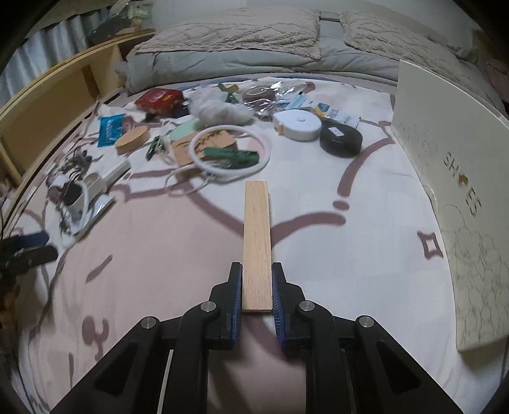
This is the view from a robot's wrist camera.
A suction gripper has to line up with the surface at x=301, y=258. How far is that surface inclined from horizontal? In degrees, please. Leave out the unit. 0
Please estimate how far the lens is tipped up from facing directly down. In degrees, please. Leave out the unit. 42
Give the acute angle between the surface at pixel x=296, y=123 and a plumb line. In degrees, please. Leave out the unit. 79
